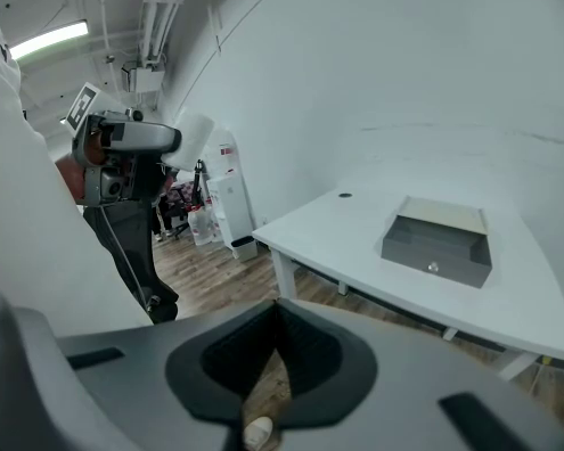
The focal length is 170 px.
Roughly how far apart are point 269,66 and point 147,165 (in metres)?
1.126

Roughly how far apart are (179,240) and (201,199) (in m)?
0.677

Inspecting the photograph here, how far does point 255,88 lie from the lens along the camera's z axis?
0.986 metres

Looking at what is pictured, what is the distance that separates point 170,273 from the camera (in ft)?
5.215

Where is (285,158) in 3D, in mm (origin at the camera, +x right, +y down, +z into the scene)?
(24, -439, 1086)

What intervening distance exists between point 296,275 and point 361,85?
131.4 cm

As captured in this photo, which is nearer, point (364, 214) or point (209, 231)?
point (364, 214)

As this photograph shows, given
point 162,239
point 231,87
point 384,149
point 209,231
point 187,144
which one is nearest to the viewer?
point 187,144

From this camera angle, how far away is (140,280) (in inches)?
25.37

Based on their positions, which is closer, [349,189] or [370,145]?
[370,145]

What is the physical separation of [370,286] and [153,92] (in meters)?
4.655

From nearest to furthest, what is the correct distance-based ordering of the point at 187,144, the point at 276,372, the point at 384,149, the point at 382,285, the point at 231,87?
the point at 187,144 → the point at 382,285 → the point at 384,149 → the point at 276,372 → the point at 231,87

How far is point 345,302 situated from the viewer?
1.080 m

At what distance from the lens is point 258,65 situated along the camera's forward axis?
0.878m

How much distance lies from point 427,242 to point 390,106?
21.96 inches

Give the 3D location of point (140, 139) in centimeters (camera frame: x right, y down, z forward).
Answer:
(-13.7, -8.2, 12.6)

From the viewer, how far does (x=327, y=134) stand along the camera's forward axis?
0.807 metres

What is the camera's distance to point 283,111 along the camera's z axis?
3.040 feet

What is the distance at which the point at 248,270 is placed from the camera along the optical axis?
1.522 m

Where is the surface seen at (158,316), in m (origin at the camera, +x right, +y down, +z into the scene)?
(-0.571, 0.433, 0.654)

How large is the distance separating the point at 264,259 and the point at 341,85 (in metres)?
1.454

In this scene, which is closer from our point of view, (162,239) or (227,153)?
(227,153)

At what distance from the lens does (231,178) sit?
1518 millimetres
